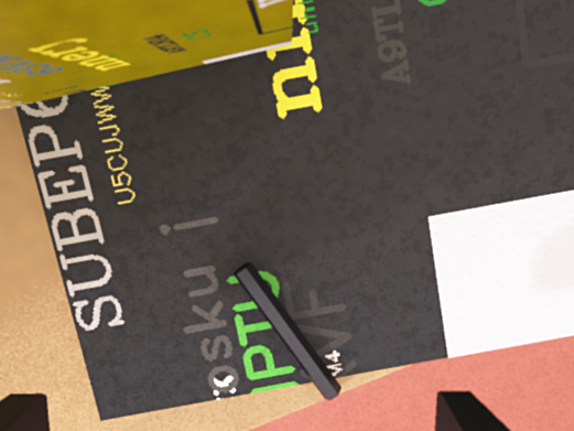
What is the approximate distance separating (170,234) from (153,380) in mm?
46

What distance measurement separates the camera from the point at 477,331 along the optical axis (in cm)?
14.8

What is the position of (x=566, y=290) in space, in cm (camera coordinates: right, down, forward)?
(8.4, 2.2, 14.6)

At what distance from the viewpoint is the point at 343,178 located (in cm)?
14.0

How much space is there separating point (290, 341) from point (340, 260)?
0.090ft

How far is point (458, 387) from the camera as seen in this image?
41.66 inches

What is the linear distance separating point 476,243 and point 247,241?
6.7 cm

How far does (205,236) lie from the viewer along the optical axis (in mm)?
143

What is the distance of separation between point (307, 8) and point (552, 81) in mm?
71

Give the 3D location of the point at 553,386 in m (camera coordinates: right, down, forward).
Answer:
(0.574, 0.368, 1.057)

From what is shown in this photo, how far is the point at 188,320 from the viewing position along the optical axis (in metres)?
0.148

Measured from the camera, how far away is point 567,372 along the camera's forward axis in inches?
41.37

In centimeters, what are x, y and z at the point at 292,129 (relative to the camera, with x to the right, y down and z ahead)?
(0.2, -2.4, 13.7)

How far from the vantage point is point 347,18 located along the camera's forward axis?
13.1 centimetres

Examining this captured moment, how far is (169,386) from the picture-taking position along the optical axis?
0.498 ft

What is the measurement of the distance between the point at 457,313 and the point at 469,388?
3.383 feet

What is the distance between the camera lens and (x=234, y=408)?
15.4 centimetres
